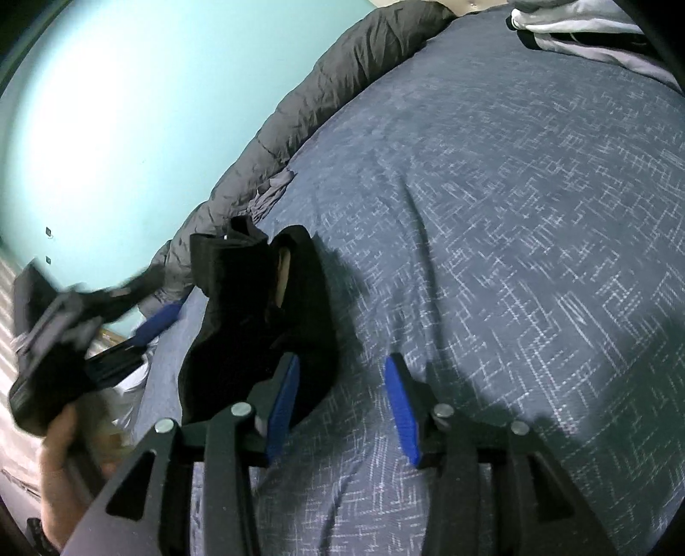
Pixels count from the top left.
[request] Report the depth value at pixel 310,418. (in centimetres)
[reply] ~20.8 cm
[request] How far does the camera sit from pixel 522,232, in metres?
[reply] ~0.139 m
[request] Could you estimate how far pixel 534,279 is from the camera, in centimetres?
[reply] ~12.0 cm
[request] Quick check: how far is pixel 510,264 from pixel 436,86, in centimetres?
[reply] ~41.4 cm
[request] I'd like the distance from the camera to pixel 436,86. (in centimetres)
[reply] ~34.1 cm
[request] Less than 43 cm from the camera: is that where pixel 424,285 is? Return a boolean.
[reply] true
